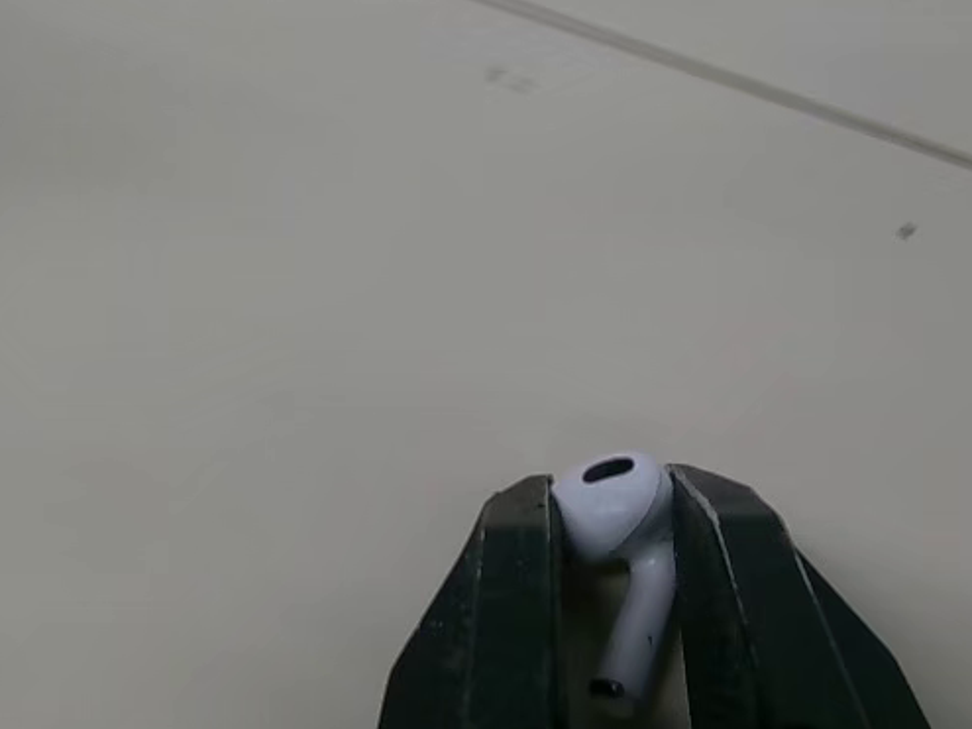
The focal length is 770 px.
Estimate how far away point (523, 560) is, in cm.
7.2
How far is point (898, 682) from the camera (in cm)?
6.4
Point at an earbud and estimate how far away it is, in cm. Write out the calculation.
Pixel: (613, 500)
Opposite edges: (606, 456), (649, 686)
Size in pixels = sqrt((649 - 606)^2 + (686 - 456)^2) = 234 px
True size: about 2.7 cm
Depth = focal length * true size / size in pixels = 770 * 2.7 / 234 = 8.9 cm
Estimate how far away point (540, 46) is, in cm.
16.7
